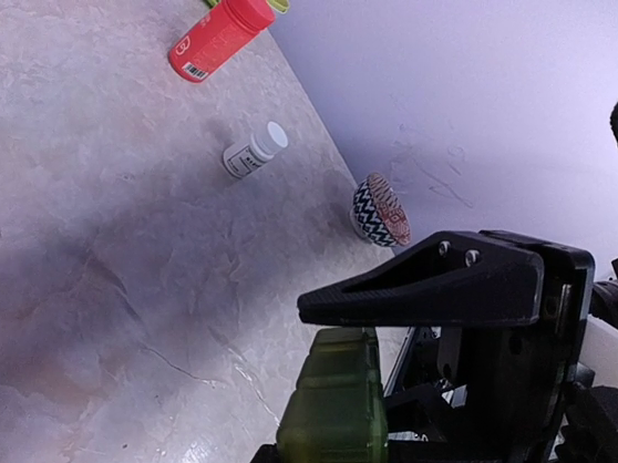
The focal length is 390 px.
Q: with the red-orange bottle @ (234, 22) stationary, does the gripper need to move left to line up with it? Reply YES or NO.
A: YES
Q: Does the straight-line distance between the gripper's fingertips and the white cap @ (271, 137) exceed 21cm? Reply YES or NO.
A: YES
Q: Assuming the gripper does not move, does the small white-capped bottle @ (246, 155) need to slide leftward to line up with it? Reply YES or NO.
A: NO
Q: Considering only vertical motion in the image, which direction moves the gripper toward the small white-capped bottle @ (246, 155)?
A: up
Q: Is 40cm forward too far, in the sense that the gripper's fingertips would go past the red-orange bottle @ (234, 22)? Reply YES or NO.
A: YES
